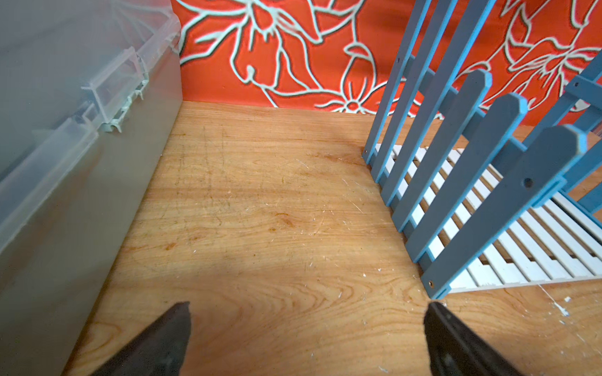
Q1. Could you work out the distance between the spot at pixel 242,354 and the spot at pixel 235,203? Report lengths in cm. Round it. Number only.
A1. 14

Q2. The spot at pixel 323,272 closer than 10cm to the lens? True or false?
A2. false

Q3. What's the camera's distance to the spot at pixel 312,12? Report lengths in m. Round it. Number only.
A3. 0.36

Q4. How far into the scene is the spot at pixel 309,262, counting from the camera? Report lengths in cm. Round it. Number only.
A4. 23

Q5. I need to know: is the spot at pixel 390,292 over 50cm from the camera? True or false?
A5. false

